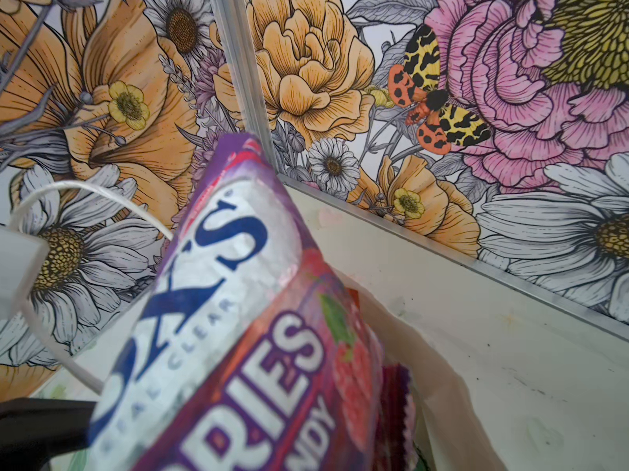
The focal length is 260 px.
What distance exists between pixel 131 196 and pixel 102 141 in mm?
94

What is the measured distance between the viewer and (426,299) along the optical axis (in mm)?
434

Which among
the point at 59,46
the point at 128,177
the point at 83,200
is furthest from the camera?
the point at 128,177

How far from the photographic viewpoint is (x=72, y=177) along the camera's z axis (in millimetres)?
365

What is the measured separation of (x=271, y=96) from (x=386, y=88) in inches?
9.95

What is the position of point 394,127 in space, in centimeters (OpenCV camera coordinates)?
(12.2, -15.8, 43.7)

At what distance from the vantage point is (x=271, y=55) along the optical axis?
0.493 meters

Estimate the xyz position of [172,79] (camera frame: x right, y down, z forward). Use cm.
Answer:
(-24.0, -24.3, 43.5)

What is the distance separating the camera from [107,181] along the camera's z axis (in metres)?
0.405

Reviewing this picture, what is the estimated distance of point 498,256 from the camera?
467 millimetres

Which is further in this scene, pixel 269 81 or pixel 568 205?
pixel 269 81

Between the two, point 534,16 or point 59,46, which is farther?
point 59,46

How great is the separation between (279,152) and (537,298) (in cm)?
56.3

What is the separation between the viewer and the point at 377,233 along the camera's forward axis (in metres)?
0.524

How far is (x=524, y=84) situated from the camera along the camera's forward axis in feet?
1.045

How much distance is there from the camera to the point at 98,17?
13.16 inches

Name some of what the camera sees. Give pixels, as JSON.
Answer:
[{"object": "thin white cord handle", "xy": [89, 186]}]
